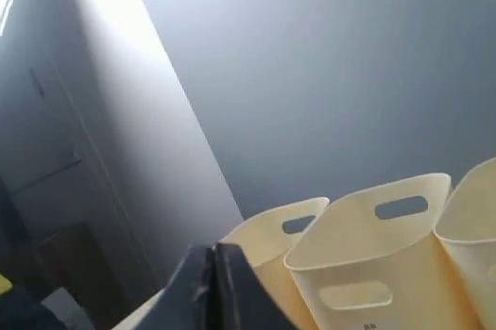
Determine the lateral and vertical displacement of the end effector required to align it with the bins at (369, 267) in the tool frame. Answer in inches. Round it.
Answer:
6 in right, then 8 in down
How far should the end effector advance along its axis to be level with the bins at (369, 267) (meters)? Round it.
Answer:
0.30 m
